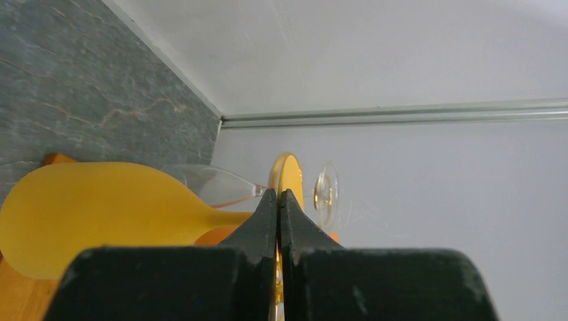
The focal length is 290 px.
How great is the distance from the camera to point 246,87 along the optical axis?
63.0 cm

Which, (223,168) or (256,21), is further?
(223,168)

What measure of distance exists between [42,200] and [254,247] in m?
0.161

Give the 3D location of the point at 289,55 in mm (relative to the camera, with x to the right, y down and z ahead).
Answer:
(13, -191, 518)

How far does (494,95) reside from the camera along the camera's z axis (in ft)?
1.726

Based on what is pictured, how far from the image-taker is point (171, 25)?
493 millimetres

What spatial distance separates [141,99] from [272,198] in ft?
1.500

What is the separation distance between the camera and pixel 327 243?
8.0 cm

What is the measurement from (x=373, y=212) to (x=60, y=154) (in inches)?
20.08

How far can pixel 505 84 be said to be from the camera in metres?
0.497

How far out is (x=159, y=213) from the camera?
0.172 m

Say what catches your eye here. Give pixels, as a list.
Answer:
- yellow wine glass (100,214)

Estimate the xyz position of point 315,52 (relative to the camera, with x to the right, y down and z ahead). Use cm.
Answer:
(5.8, -19.0, 50.4)

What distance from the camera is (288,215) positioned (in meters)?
0.104

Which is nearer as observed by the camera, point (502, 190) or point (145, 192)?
point (145, 192)

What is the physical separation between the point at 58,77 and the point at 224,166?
15.44 inches

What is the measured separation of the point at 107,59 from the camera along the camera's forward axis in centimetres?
43.7
